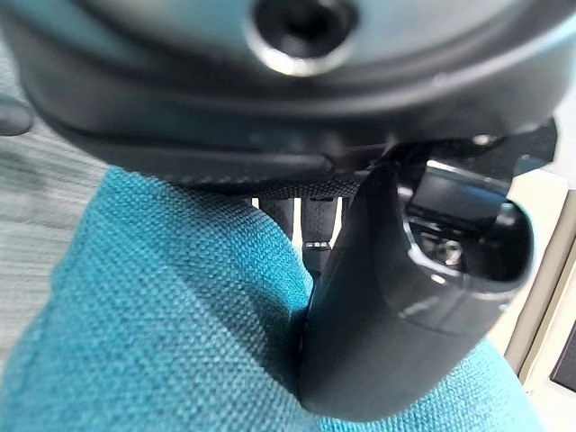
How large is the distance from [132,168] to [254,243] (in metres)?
0.034

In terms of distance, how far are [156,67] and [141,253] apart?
39 millimetres

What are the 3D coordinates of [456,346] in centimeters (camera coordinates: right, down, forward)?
(3.0, 2.3, 5.3)

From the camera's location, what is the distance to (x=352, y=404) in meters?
0.062

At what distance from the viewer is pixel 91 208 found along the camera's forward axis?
0.242 ft

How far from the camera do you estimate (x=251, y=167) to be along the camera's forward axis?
62mm

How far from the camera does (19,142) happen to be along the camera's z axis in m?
0.483

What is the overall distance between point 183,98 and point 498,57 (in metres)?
0.052

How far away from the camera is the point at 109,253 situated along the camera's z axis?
6.4 cm

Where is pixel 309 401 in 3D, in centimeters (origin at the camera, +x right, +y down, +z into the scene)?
(0.2, 4.1, 6.5)

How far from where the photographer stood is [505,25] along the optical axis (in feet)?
0.130

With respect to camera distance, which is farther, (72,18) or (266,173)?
(266,173)

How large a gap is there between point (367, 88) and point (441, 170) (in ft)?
0.068

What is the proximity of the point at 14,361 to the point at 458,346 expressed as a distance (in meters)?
0.097

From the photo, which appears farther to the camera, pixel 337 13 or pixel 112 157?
pixel 112 157

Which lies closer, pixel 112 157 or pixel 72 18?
pixel 72 18

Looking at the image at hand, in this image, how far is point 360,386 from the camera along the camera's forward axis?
0.059 meters

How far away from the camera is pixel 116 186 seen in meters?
0.074

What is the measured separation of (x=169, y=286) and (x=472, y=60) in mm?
70

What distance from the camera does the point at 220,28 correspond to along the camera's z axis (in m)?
0.041

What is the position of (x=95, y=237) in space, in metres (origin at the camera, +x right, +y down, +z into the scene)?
(-0.050, 0.003, 0.067)
